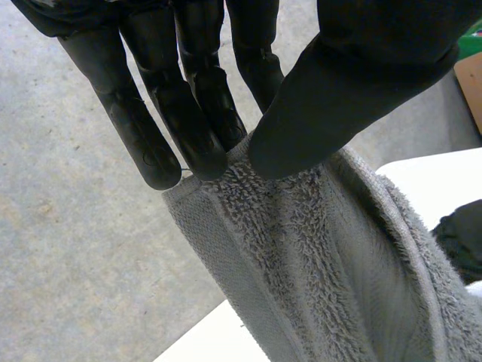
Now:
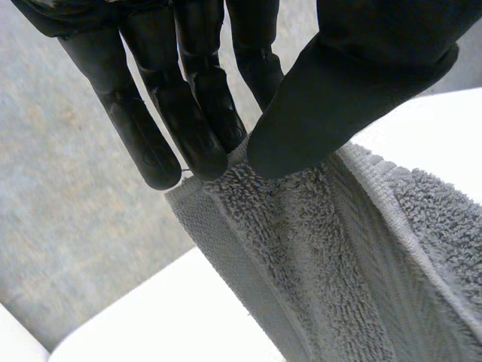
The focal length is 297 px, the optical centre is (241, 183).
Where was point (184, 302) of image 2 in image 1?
out of view
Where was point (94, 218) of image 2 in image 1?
[69, 316]
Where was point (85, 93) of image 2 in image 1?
[63, 185]
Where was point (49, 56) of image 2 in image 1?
[28, 152]
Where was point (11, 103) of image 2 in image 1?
out of view
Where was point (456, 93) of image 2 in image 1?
[427, 158]
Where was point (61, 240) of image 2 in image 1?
[29, 347]
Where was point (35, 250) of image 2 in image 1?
out of view
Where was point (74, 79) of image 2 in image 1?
[52, 172]
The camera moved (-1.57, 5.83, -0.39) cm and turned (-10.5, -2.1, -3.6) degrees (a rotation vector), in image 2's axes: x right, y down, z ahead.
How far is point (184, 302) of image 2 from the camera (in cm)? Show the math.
Same point in image 1: out of view, so can't triangulate
Estimated depth ≈ 55.1 cm
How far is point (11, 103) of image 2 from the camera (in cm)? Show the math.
Same point in image 1: out of view, so can't triangulate
Estimated depth ≈ 57.3 cm
